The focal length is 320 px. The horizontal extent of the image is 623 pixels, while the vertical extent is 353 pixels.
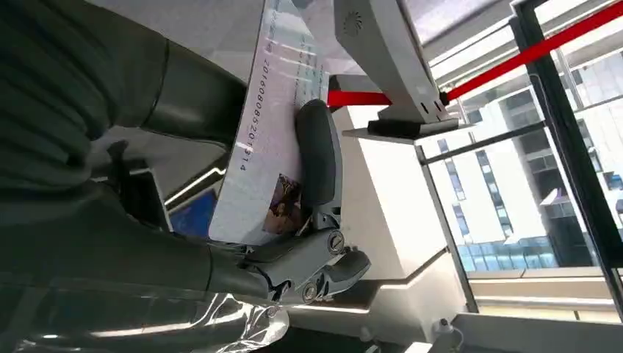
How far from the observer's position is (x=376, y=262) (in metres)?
3.213

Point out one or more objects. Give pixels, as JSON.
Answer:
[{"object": "card", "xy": [271, 132]}]
